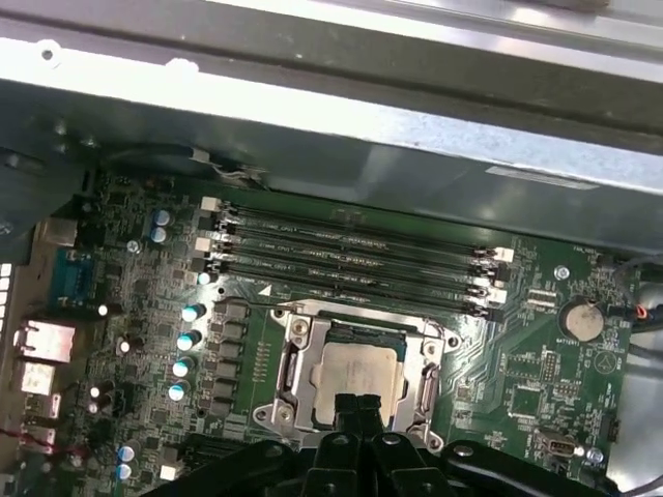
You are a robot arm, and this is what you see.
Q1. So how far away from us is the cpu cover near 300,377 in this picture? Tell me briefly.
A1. Looking through the camera, the cpu cover near 300,377 is about 0.211 m away.

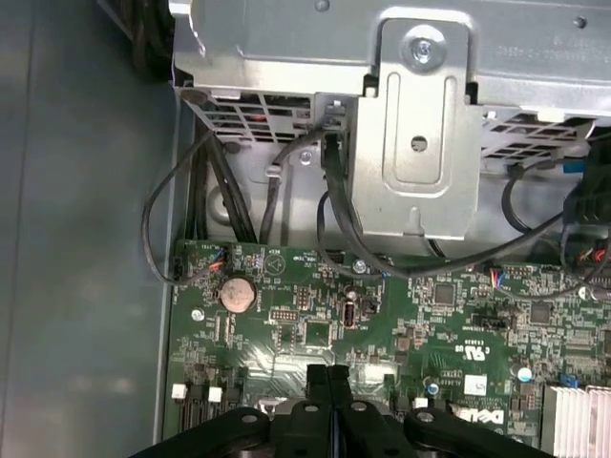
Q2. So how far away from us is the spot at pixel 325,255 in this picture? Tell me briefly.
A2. Looking through the camera, the spot at pixel 325,255 is about 0.224 m away.

